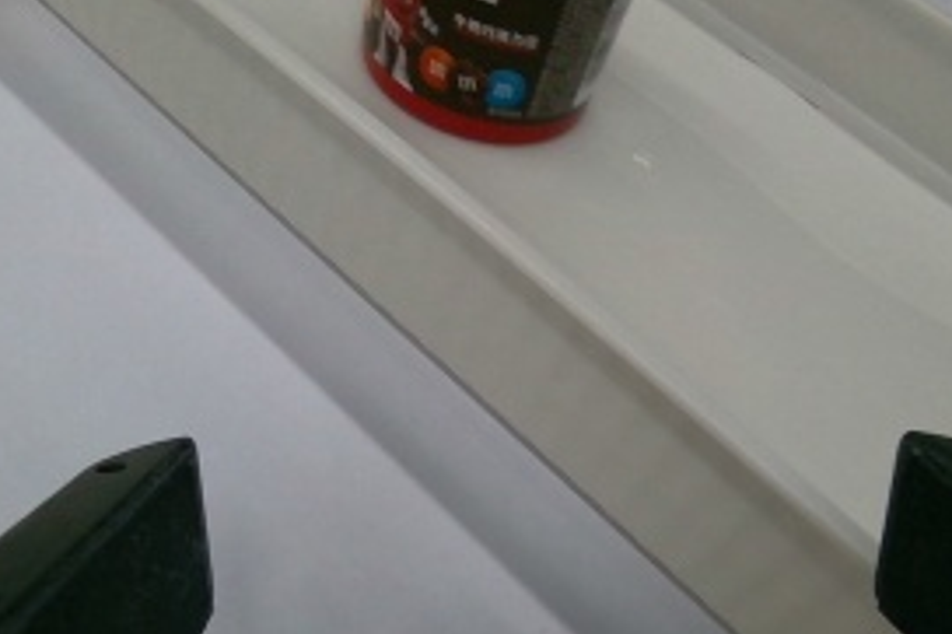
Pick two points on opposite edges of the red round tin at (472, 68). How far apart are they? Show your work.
Physical span ≈ 5.9 cm
Edges: (369, 68), (600, 68)
Span in the image = 600 - 369 = 231 px
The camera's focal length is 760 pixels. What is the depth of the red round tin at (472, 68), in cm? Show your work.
Distance = focal length * physical span / span in the image = 760 * 5.9 / 231 = 19.4 cm
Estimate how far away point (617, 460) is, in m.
0.13
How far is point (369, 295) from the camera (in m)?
0.16
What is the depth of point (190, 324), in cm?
14.8
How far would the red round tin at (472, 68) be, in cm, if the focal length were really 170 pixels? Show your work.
Distance = focal length * physical span / span in the image = 170 * 5.9 / 231 = 4.3 cm
